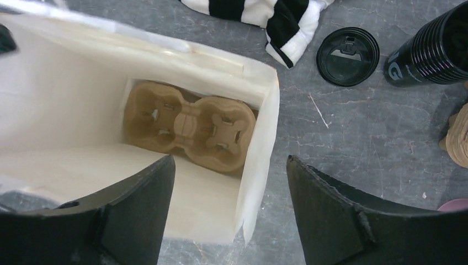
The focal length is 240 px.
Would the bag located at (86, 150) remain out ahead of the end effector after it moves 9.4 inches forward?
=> No.
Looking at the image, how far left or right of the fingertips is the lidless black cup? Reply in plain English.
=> From here, 9.6 inches to the right.
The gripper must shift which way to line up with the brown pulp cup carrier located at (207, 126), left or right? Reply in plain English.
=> Left for the brown pulp cup carrier located at (207, 126).
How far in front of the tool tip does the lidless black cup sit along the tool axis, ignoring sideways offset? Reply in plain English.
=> Roughly 6.8 inches.
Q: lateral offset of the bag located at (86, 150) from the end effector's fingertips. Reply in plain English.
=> 7.7 inches to the left or so.
